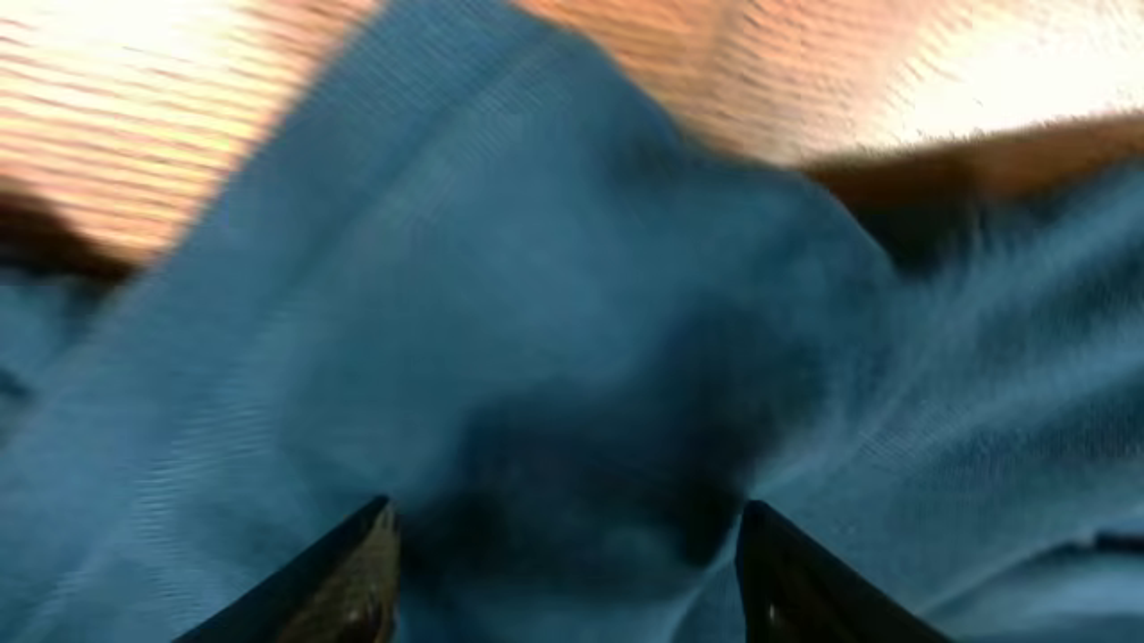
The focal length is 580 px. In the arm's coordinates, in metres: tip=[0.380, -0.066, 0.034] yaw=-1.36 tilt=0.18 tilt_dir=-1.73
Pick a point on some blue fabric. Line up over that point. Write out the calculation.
Blue fabric: pixel (546, 327)
Spot straight below the gripper: (546, 419)
Error right in the picture ~ 0.000 m
Error up in the picture ~ 0.019 m
Picture right, in the arm's axes = (cos(yaw), sin(yaw)) = (cos(-1.36), sin(-1.36)) = (0.209, -0.978)
Picture up, in the arm's axes = (-sin(yaw), cos(yaw)) = (0.978, 0.209)
Move = error right * picture right + error up * picture up = 0.000 * (0.209, -0.978) + 0.019 * (0.978, 0.209) = (0.019, 0.004) m
New position = tip + move = (0.380, -0.066) + (0.019, 0.004) = (0.399, -0.062) m
Length of the move = sqrt(0.019**2 + 0.004**2) = 0.019 m
Lined up before the move (within 0.02 m)? 0.019 < 0.02, so yes
